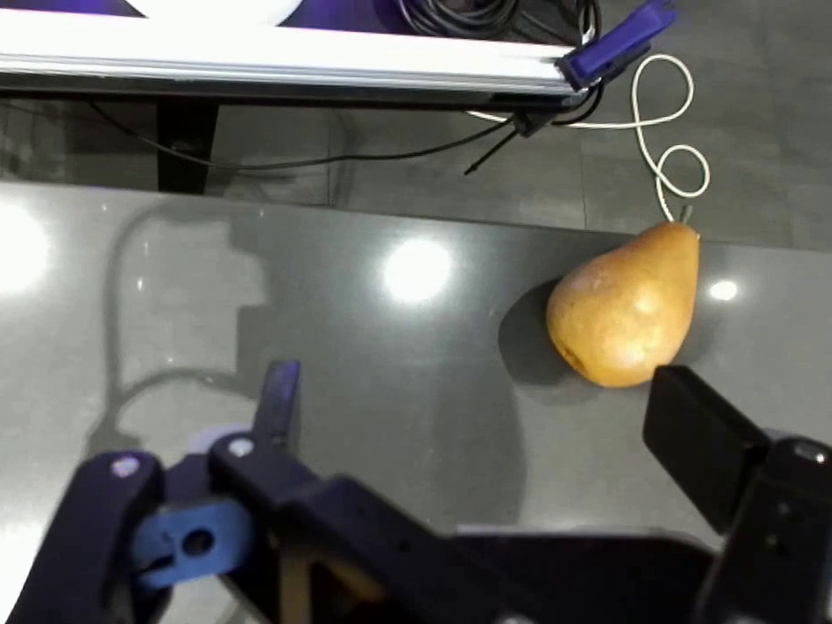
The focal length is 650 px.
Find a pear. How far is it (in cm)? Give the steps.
Position in the image: (622, 305)
Edges: (558, 353), (698, 278)
Apparent size = √((698 - 558)² + (353 - 278)²) = 159 px
True size ≈ 7.9 cm
Depth = focal length × true size / apparent size = 650 × 7.9 / 159 = 32.3 cm
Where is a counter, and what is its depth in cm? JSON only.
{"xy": [339, 355], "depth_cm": 32.7}
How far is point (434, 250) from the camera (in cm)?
35.0
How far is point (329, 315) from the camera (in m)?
0.329
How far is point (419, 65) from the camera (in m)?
0.433
